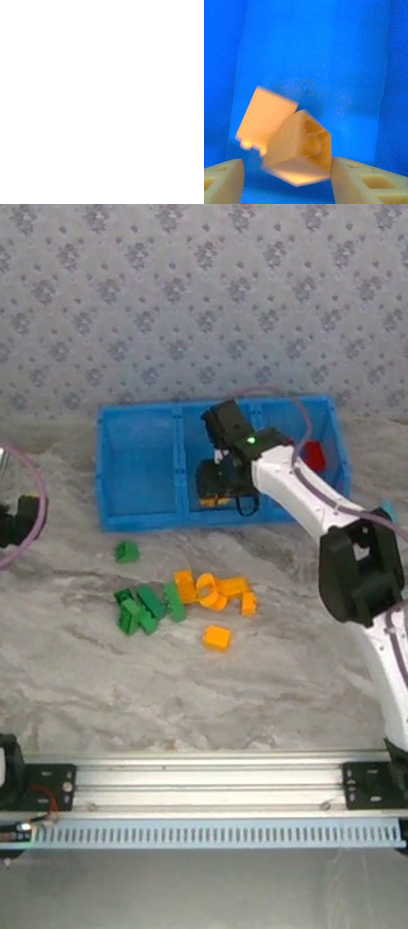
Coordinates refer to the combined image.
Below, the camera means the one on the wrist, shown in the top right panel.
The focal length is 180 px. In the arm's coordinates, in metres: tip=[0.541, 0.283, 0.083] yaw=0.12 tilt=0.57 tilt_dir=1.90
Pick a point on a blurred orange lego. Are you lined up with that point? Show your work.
Blurred orange lego: pixel (298, 149)
Spot straight below the gripper: (287, 166)
Gap right in the image ≈ 0.006 m
Gap up in the image ≈ 0.010 m
Image right, in the arm's axes = (cos(yaw), sin(yaw)) = (cos(0.12), sin(0.12)) = (0.993, 0.120)
Image up, in the arm's axes = (-sin(yaw), cos(yaw)) = (-0.120, 0.993)
Move = gap right × image right + gap up × image up = 0.006 × (0.993, 0.120) + 0.010 × (-0.120, 0.993) = (0.005, 0.011) m
Target = tip + move = (0.541, 0.283) + (0.005, 0.011) = (0.546, 0.294) m
Distance to move = √(0.005² + 0.011²) = 0.012 m
Lined up (within 0.02 m)? 0.012 < 0.02, so yes
